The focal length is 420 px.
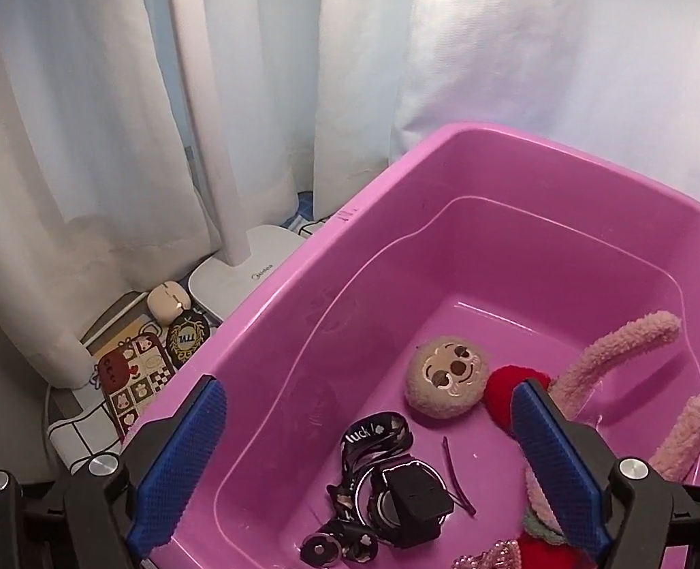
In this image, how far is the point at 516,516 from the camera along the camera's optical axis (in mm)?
275

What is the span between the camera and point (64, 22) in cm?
22.9

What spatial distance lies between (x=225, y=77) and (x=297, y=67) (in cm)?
10.6

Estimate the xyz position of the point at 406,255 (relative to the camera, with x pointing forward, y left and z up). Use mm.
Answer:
(309, -42, 21)

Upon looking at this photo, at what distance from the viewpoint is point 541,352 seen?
0.377 meters

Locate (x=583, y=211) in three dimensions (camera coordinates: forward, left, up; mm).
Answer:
(302, -191, 59)

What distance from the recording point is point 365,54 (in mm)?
362

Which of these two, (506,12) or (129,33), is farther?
(129,33)

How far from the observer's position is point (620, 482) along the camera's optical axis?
6.6 centimetres

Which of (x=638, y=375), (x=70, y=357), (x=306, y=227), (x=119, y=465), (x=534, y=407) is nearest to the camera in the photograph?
(x=119, y=465)

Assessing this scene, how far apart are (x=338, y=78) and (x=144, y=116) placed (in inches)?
7.41

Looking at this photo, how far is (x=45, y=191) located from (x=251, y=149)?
226mm

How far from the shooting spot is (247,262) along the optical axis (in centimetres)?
46.0

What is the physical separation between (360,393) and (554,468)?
0.247 m

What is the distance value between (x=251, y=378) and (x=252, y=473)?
0.066 meters

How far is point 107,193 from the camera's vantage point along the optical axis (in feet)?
1.187

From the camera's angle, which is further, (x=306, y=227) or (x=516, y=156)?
(x=306, y=227)

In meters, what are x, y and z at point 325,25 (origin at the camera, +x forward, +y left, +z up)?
(0.330, 0.025, 0.235)

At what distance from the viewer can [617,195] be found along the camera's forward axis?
0.276 m

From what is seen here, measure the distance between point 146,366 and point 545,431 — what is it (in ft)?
1.271

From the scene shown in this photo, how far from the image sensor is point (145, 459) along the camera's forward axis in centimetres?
7.6

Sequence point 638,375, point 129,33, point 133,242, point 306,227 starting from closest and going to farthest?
point 129,33, point 638,375, point 133,242, point 306,227
